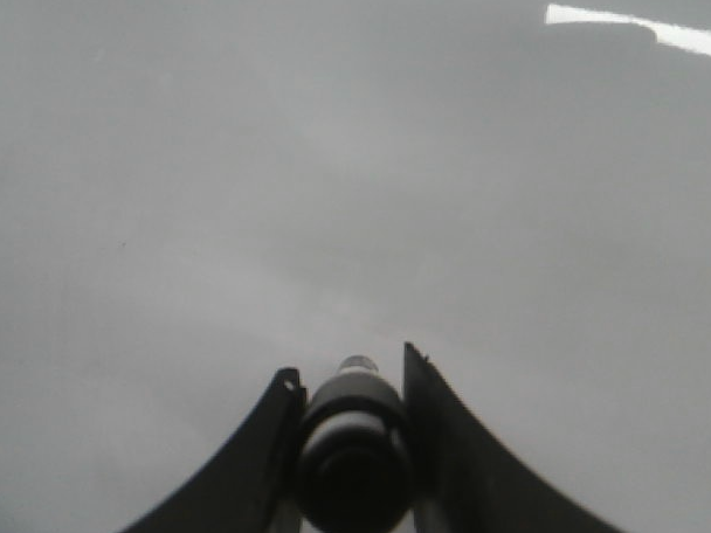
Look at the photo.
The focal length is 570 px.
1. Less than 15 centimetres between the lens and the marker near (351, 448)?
yes
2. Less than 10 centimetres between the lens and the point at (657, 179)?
no
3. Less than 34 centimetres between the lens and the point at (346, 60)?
yes
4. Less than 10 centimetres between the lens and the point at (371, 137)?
no
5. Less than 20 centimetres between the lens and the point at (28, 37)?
no
